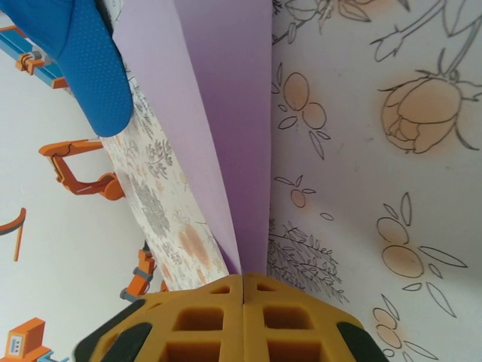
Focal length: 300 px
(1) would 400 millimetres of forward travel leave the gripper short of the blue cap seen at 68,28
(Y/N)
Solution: N
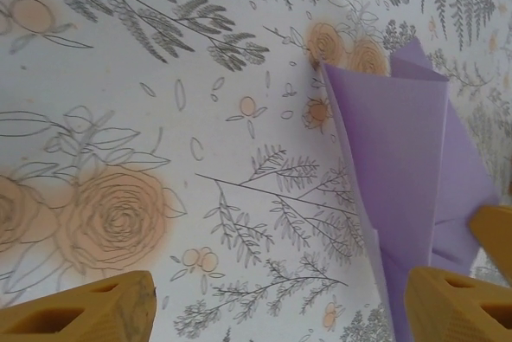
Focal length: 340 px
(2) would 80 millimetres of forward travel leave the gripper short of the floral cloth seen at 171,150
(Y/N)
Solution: N
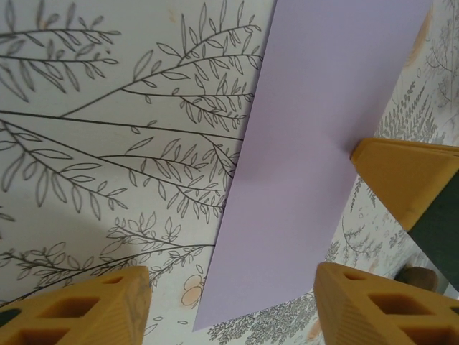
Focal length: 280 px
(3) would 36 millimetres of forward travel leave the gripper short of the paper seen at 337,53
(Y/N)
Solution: Y
